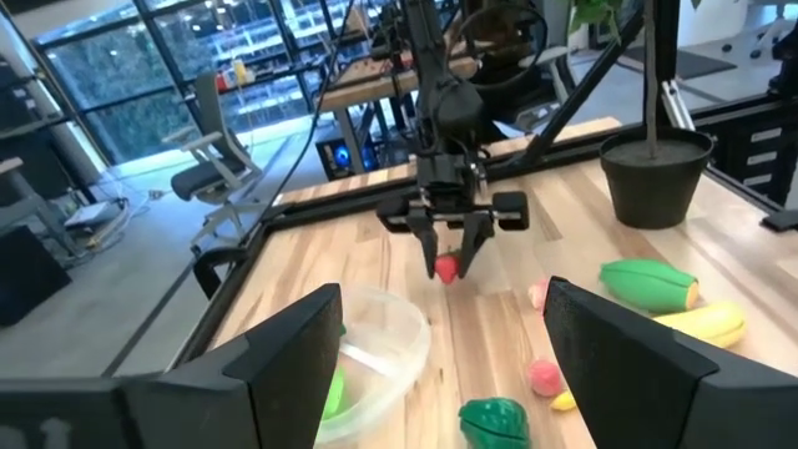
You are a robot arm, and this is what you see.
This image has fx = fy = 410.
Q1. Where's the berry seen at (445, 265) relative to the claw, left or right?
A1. Right.

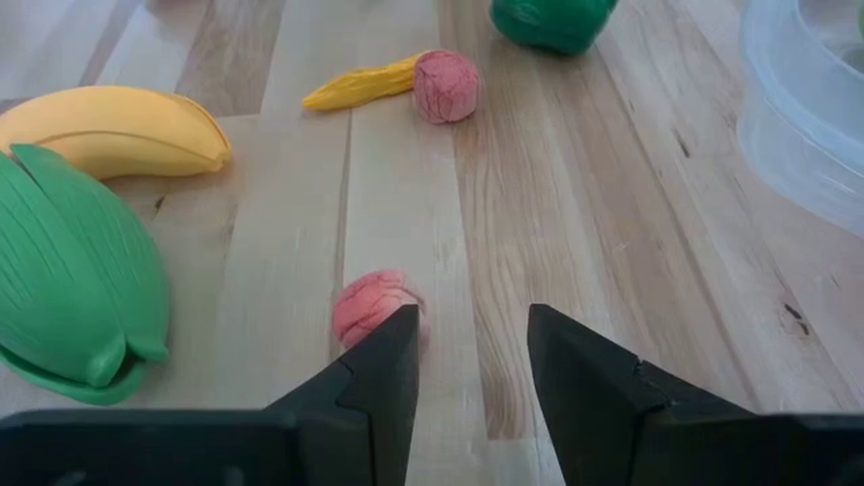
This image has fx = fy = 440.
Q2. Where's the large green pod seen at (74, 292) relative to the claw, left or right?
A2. Left.

